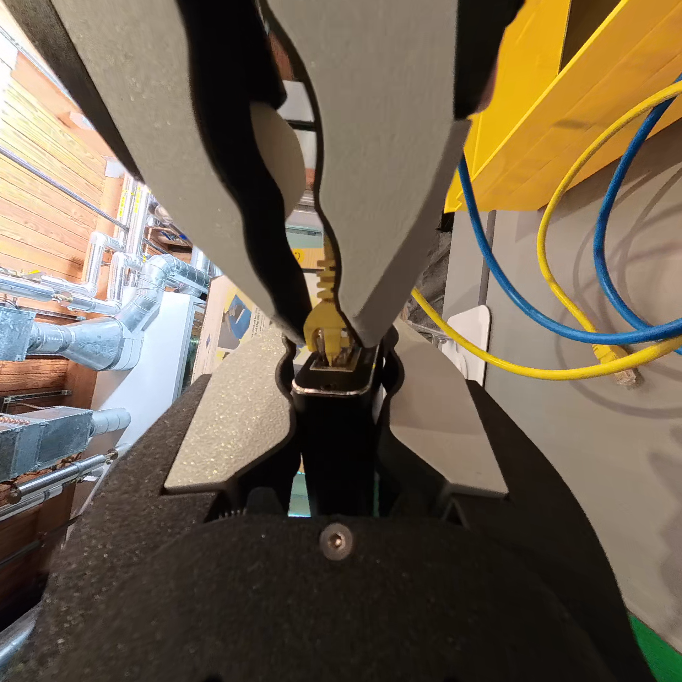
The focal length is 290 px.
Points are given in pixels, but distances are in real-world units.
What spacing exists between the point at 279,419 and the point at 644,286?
0.876 ft

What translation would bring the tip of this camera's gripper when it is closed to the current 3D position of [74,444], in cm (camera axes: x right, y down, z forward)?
(-195.9, 77.2, 196.0)

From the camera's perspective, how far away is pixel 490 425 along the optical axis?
0.250 ft

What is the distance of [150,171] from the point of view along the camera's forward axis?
0.206 feet

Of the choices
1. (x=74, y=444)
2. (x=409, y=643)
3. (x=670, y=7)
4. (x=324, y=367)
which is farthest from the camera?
(x=74, y=444)

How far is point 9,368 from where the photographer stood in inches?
87.95

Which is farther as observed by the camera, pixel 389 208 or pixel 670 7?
pixel 670 7

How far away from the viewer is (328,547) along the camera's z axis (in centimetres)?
5.0

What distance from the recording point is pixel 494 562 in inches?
1.86

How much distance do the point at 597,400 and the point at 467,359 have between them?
0.22 meters

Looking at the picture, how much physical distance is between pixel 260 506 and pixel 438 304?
291.8 cm

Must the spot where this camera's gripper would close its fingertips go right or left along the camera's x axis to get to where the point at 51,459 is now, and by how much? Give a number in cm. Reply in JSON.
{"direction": "left", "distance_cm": 195.8}

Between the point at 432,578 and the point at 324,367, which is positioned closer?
the point at 432,578

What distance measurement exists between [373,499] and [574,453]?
0.776ft

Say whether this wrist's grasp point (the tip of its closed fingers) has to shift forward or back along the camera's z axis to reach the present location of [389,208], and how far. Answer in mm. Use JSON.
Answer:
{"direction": "back", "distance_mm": 91}

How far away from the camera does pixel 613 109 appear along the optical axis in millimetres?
185

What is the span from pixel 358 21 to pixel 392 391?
0.253 feet

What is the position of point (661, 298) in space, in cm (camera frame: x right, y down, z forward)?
(21.1, -2.8, 18.8)

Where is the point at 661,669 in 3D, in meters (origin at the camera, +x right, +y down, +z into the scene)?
(0.167, 0.171, 0.149)

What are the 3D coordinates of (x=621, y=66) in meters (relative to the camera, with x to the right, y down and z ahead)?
(0.153, -0.150, 0.157)

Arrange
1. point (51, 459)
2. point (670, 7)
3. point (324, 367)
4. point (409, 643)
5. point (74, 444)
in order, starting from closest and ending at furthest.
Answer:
point (409, 643) → point (324, 367) → point (670, 7) → point (51, 459) → point (74, 444)

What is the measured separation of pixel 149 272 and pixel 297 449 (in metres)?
3.09

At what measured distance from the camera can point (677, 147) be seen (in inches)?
7.56

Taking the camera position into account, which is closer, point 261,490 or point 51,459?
point 261,490

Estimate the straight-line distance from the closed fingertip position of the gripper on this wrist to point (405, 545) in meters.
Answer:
0.10

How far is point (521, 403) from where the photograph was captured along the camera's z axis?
0.31 metres

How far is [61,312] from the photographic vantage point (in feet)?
8.48
